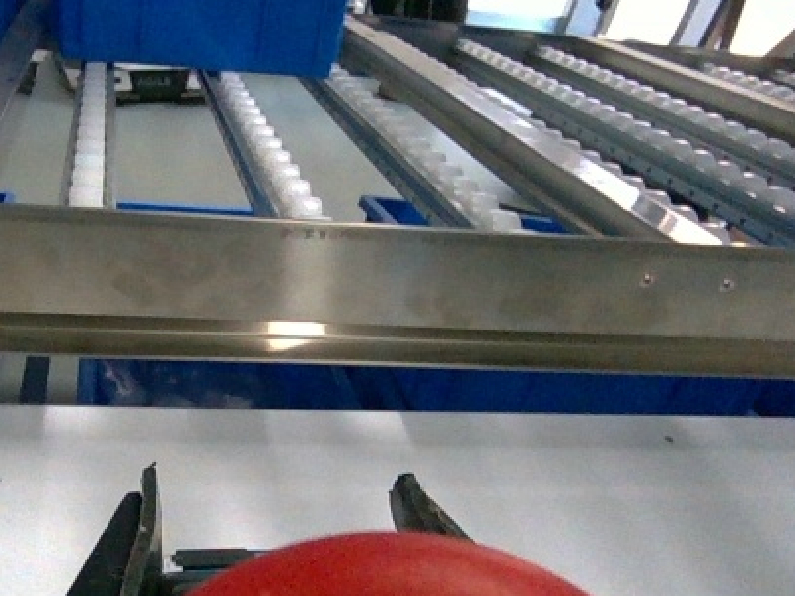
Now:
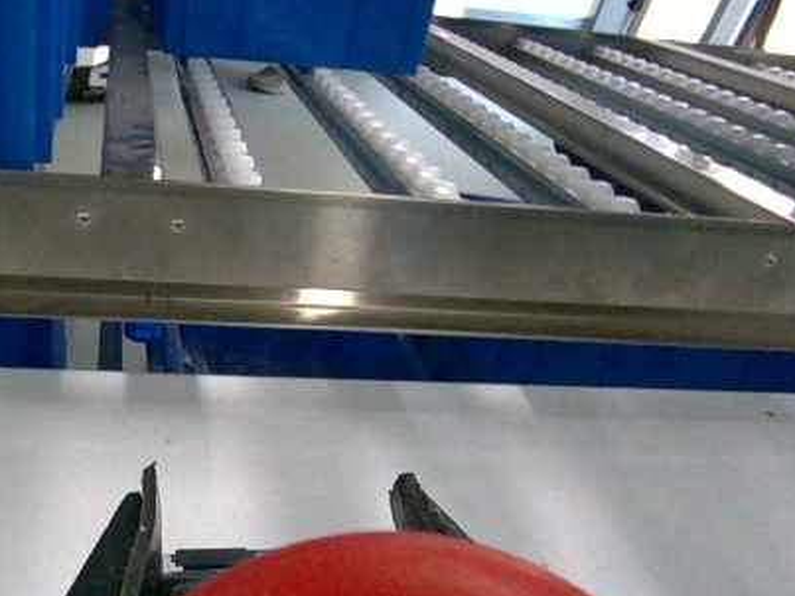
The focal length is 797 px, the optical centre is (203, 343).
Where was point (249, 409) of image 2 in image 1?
[96, 443]
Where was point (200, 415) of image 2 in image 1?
[39, 450]
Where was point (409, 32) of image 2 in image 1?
[318, 33]
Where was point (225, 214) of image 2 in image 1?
[36, 237]
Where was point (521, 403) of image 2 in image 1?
[399, 431]
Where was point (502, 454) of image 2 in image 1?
[369, 489]
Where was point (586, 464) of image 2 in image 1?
[461, 499]
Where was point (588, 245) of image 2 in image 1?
[445, 266]
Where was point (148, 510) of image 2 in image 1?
on the gripper
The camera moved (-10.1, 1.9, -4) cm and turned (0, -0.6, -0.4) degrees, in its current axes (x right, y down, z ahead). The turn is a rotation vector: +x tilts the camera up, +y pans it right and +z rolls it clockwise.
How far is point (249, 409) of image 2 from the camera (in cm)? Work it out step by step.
Match in image 1: (96, 443)
Lens distortion: small
Without the rotation = (96, 443) rotated by (0, 0.6, 0.4) degrees = (104, 442)
Shift in x = 104 - 249 = -145 px
Pixels from centre = 104 - 203 = -99 px
Depth = (focal length * move right - pixels from centre * move ahead) / shift = (797 * (-10.1) - (-99) * (-4)) / (-145) = (-8049.7 - 396) / (-145) = -8445.7 / (-145) = 58.2 cm
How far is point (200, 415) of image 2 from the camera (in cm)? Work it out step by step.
Match in image 1: (39, 450)
Lens distortion: small
Without the rotation = (39, 450) rotated by (0, 0.6, 0.4) degrees = (47, 449)
Shift in x = 47 - 200 = -153 px
Pixels from centre = 47 - 203 = -156 px
Depth = (focal length * move right - pixels from centre * move ahead) / shift = (797 * (-10.1) - (-156) * (-4)) / (-153) = (-8049.7 - 624) / (-153) = -8673.7 / (-153) = 56.7 cm
